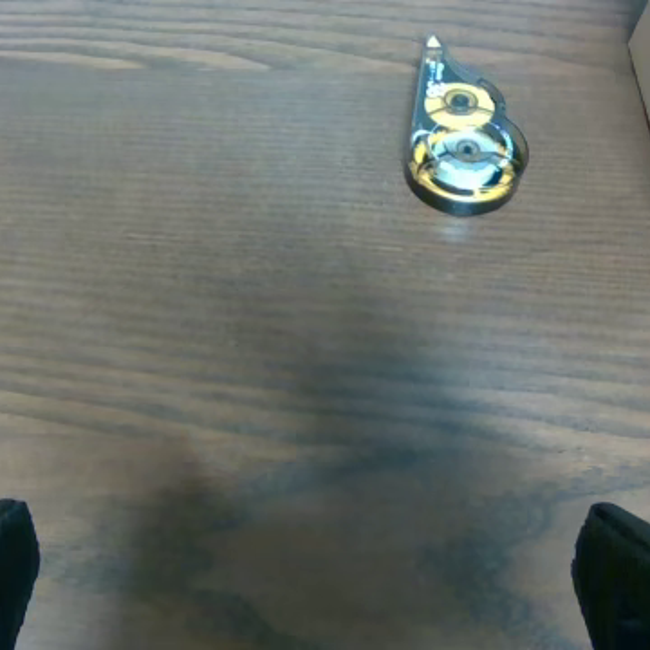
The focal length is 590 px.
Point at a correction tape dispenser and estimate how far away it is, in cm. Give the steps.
Position in the image: (459, 141)
Edge pixels: (412, 121), (522, 135)
Span in the image = sqrt((522 - 412)^2 + (135 - 121)^2) = 111 px
Physical span ≈ 4.4 cm
Distance from the camera = focal length * physical span / span in the image = 590 * 4.4 / 111 = 23.4 cm
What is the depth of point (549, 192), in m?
0.235
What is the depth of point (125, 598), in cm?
16.6
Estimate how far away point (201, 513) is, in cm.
17.7
